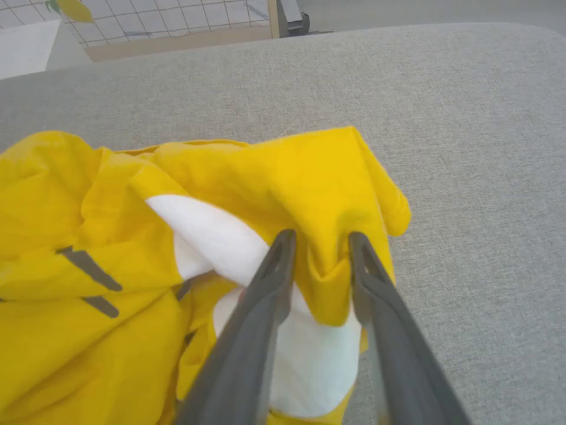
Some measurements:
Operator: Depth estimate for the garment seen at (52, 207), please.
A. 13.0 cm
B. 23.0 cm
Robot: A
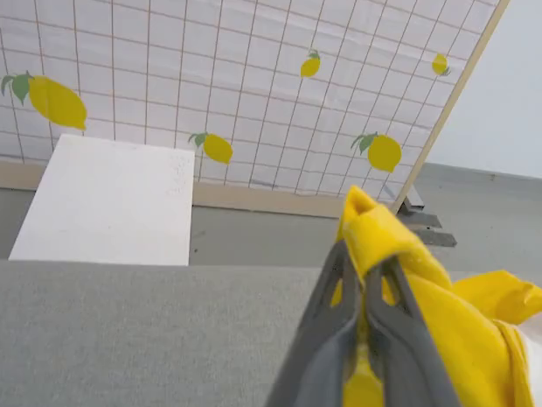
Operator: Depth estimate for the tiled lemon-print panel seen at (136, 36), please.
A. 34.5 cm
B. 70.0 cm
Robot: B
